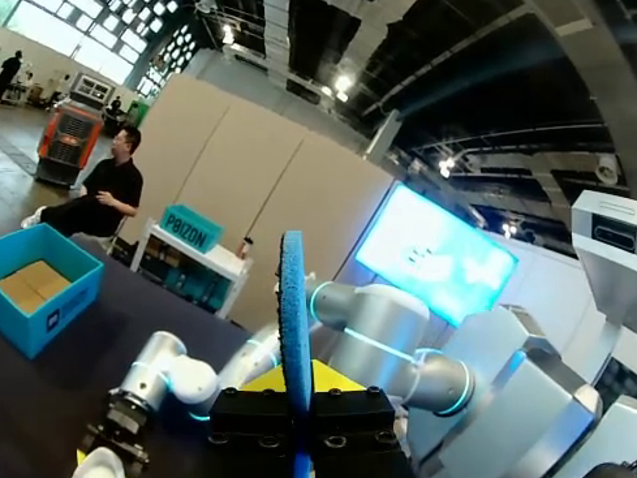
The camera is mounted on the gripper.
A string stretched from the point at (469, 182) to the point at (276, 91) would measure 5.41 metres.
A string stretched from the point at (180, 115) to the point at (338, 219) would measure 1.72 metres.
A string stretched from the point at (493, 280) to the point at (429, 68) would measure 4.11 metres.
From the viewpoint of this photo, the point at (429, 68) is 3.89 metres away.
